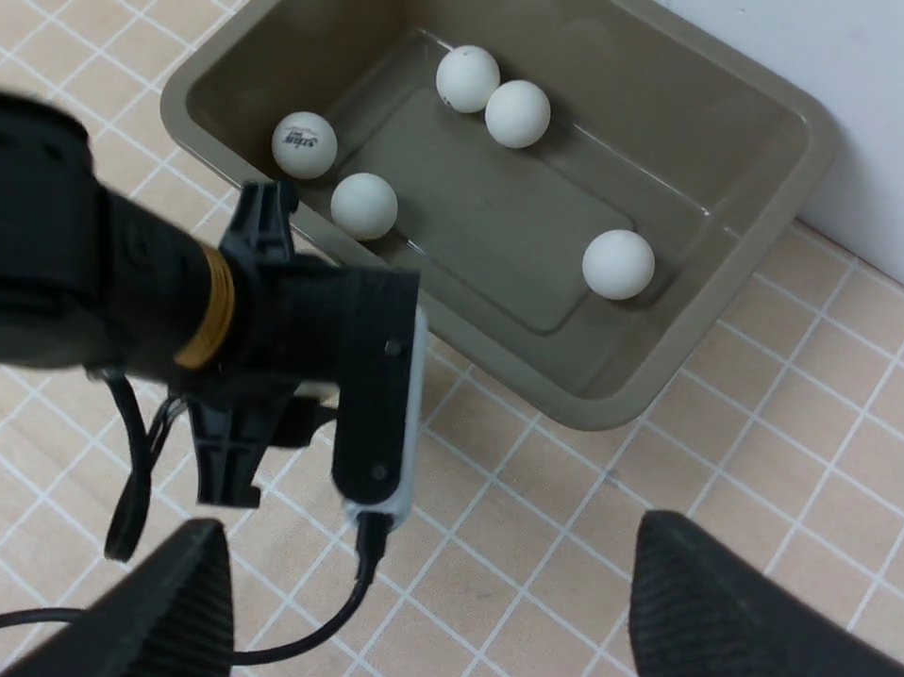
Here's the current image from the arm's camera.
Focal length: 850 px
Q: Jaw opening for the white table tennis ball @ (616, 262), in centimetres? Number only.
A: 4.0
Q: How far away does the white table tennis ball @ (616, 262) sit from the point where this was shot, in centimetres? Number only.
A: 48.8
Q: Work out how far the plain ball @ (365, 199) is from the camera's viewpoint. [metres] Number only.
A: 0.500
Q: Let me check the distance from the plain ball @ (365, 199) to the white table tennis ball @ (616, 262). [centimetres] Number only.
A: 14.9
